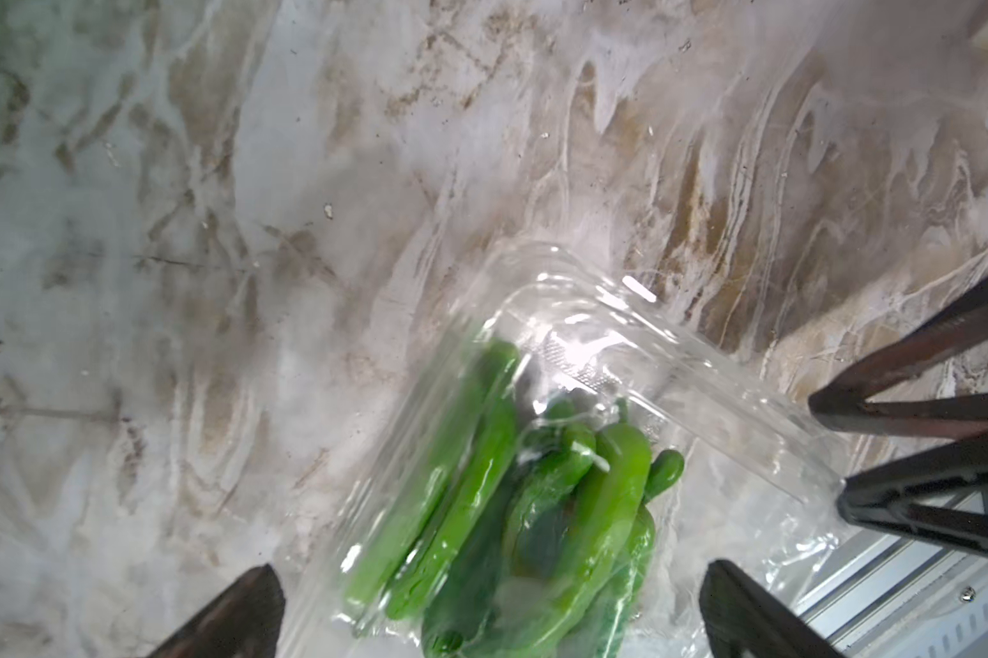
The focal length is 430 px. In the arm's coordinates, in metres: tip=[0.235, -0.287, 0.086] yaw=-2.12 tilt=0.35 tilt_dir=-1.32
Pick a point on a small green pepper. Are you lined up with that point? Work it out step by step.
Small green pepper: at (490, 376)
Spot straight below the gripper: (448, 444)
Gap right in the picture ≈ 0.016 m
Gap up in the picture ≈ 0.023 m
Picture right, in the arm's axes = (cos(yaw), sin(yaw)) = (cos(-2.12), sin(-2.12)) = (-0.522, -0.853)
Picture up, in the arm's axes = (-sin(yaw), cos(yaw)) = (0.853, -0.522)
Move = gap right × picture right + gap up × picture up = 0.016 × (-0.522, -0.853) + 0.023 × (0.853, -0.522) = (0.011, -0.026) m
Goal = tip + move = (0.235, -0.287) + (0.011, -0.026) = (0.246, -0.313) m
Length of the move = √(0.011² + (-0.026)²) = 0.028 m
Lined up (within 0.02 m)? 0.028 ≥ 0.02, so no
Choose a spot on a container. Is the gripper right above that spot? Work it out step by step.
Container: at (745, 508)
Spot straight below the gripper: (448, 444)
Gap right in the picture ≈ 0.145 m
Gap up in the picture ≈ -0.051 m
Picture right, in the arm's axes = (cos(yaw), sin(yaw)) = (cos(-2.12), sin(-2.12)) = (-0.522, -0.853)
Picture up, in the arm's axes = (-sin(yaw), cos(yaw)) = (0.853, -0.522)
Move = gap right × picture right + gap up × picture up = 0.145 × (-0.522, -0.853) + (-0.051) × (0.853, -0.522) = (-0.119, -0.097) m
Goal = tip + move = (0.235, -0.287) + (-0.119, -0.097) = (0.116, -0.384) m
Length of the move = √((-0.119)² + (-0.097)²) = 0.154 m
Lined up (within 0.02 m)? 0.154 ≥ 0.02, so no
